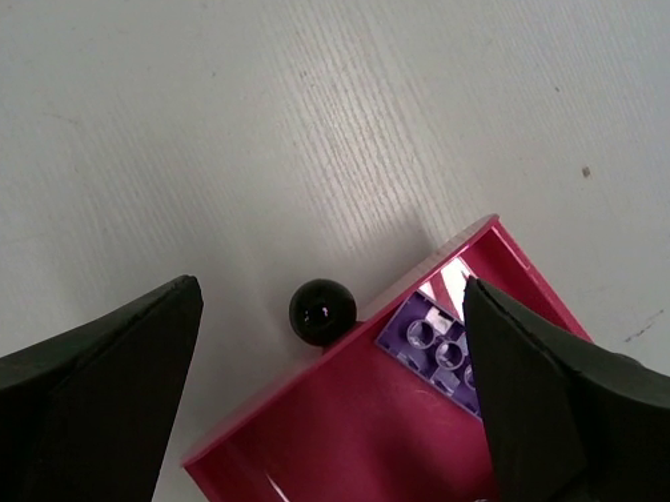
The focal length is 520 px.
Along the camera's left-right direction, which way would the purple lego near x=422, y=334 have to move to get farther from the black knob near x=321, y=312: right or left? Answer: Right
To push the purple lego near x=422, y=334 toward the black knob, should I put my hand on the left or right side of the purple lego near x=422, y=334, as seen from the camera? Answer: Right
